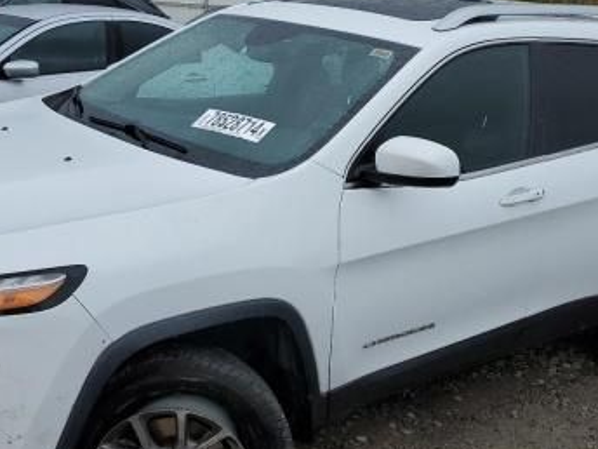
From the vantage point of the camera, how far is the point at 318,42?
3539 millimetres

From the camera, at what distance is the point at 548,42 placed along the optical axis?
386cm

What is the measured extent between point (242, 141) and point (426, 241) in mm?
731

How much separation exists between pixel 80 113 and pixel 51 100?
0.38 m

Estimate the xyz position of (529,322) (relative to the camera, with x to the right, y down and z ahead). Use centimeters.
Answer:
(96, 41, 381)

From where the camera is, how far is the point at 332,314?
9.79 ft

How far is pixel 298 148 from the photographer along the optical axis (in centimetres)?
305

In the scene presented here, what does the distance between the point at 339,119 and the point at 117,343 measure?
3.75ft

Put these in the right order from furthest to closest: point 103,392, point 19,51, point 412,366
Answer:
point 19,51 → point 412,366 → point 103,392

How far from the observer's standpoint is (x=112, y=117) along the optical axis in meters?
3.54

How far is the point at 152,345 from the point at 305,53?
142cm

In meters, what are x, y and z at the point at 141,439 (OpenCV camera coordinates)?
(-0.47, 0.65, 2.70)

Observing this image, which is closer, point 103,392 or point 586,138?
point 103,392

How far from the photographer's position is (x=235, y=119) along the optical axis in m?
3.28

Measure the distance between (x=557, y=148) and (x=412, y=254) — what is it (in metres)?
0.99

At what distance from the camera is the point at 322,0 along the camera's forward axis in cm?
399

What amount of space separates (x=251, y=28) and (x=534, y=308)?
5.46ft

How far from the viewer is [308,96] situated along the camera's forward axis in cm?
331

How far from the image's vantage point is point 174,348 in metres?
2.70

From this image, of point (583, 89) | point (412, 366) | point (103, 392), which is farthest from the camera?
point (583, 89)

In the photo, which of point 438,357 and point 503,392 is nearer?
point 438,357

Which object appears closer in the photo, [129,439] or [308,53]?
[129,439]

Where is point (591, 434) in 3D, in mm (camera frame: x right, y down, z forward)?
(1322, 947, 4114)
